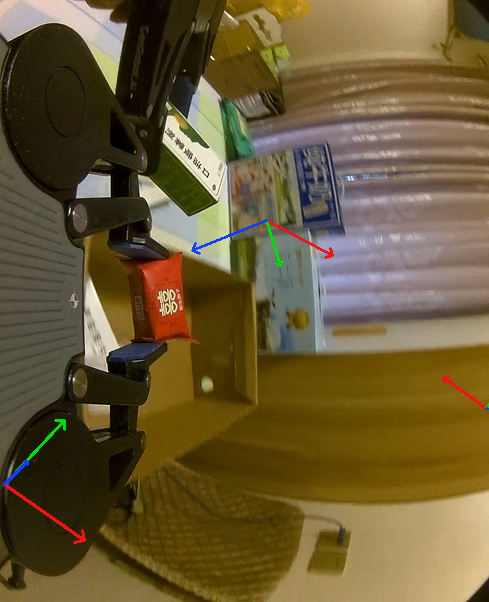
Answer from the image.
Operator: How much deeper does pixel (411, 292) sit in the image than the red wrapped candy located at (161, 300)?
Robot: Pixel (411, 292) is farther by 1123 millimeters.
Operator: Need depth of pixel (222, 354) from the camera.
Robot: Somewhere near 483 millimeters.
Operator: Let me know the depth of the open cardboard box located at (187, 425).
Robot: The depth is 350 millimeters.
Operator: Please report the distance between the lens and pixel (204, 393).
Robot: It's about 495 millimeters away.
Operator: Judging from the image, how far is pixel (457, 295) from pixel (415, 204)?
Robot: The distance is about 549 millimeters.
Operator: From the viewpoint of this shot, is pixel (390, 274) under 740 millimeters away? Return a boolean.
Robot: False
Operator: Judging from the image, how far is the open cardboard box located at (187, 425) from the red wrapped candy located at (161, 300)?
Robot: Roughly 276 millimeters in a straight line.
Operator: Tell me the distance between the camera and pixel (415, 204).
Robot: I'd say 1255 millimeters.
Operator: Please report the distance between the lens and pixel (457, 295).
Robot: I'd say 1130 millimeters.
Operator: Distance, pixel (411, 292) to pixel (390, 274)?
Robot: Around 151 millimeters.
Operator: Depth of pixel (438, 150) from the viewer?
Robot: I'd say 1130 millimeters.
